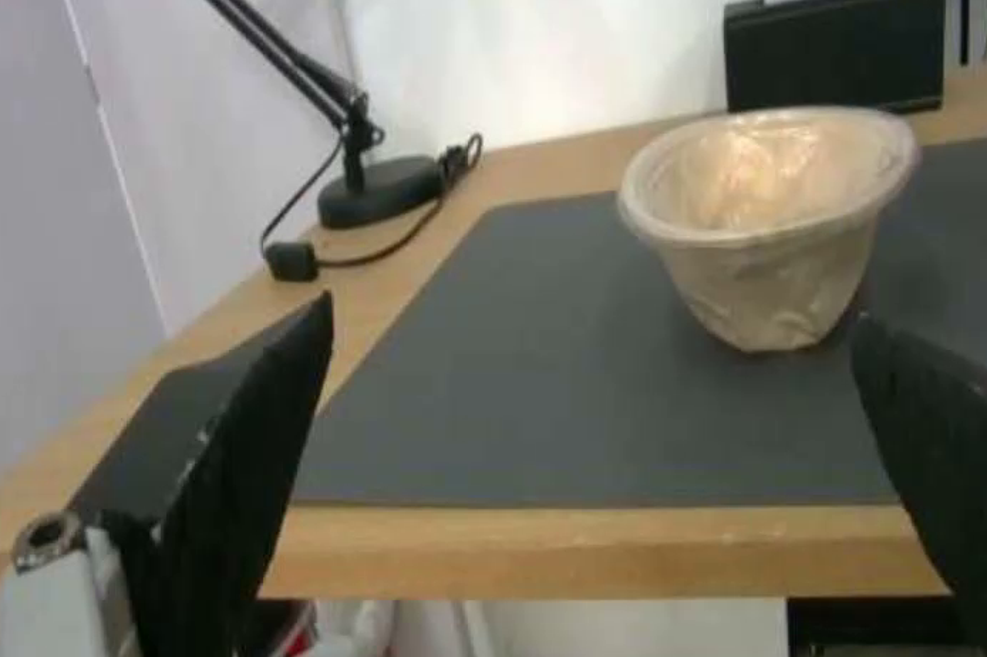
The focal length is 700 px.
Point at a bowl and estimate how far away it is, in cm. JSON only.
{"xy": [780, 255], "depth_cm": 29.9}
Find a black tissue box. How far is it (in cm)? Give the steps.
Pixel: (861, 44)
Edges: (724, 39), (943, 39)
Apparent size = 943 - 724 = 219 px
Real size ≈ 19.7 cm
Depth = focal length · real size / apparent size = 700 · 19.7 / 219 = 63.0 cm
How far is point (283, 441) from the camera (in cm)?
10.8
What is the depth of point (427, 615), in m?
1.201
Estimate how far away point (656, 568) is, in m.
0.286
